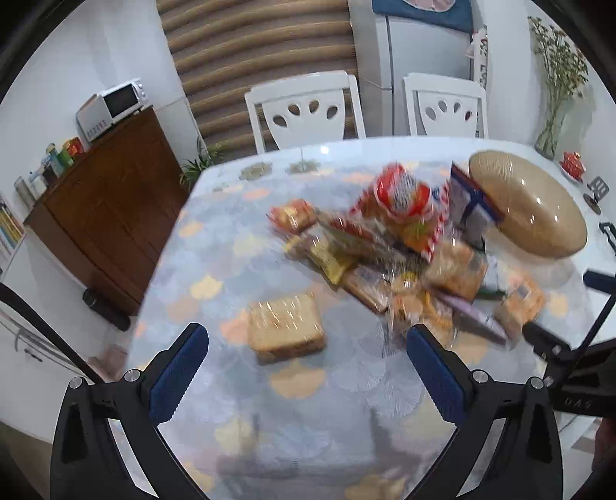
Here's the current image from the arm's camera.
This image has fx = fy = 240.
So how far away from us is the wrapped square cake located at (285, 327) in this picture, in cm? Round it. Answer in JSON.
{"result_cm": 24}

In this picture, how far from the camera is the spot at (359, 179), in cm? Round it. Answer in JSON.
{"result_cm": 43}

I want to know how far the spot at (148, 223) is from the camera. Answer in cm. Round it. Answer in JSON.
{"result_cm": 123}

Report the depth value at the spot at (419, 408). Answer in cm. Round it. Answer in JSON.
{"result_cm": 18}

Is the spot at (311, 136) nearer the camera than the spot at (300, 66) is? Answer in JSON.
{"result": true}

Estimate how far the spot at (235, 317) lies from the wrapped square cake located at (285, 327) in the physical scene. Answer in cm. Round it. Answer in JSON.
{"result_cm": 9}

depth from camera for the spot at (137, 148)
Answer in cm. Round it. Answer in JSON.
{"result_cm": 106}

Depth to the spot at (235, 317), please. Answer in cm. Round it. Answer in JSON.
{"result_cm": 29}

